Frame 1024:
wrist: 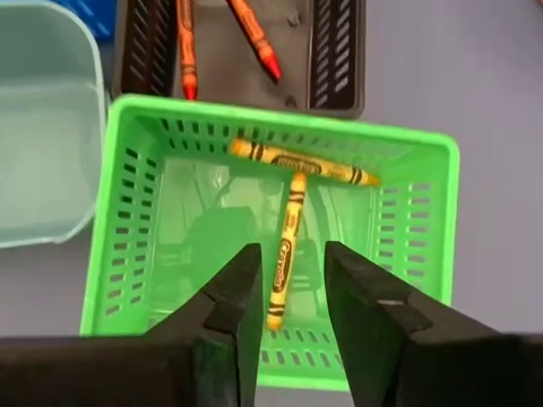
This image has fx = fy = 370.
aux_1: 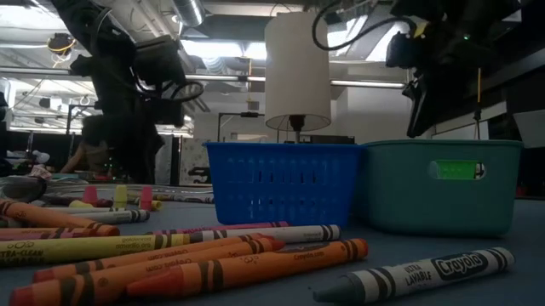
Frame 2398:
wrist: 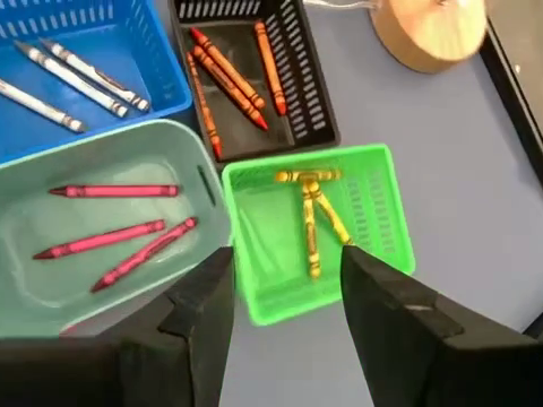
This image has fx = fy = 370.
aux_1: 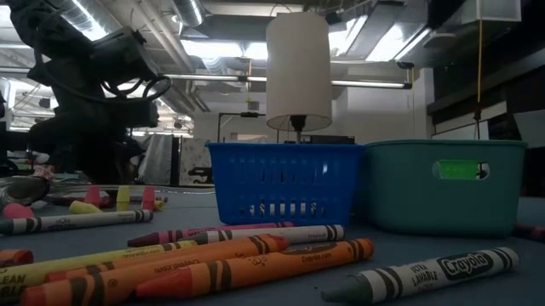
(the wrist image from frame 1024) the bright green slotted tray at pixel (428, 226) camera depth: 0.176 m
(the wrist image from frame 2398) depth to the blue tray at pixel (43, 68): 0.266 m
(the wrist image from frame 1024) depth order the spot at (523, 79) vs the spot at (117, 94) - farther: the spot at (523, 79)
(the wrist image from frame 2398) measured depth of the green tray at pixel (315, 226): 0.325 m
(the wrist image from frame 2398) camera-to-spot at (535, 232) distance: 0.462 m
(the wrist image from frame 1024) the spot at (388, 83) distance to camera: 0.227 m
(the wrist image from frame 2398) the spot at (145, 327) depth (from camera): 0.060 m
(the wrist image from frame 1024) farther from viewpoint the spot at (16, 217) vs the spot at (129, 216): the spot at (16, 217)
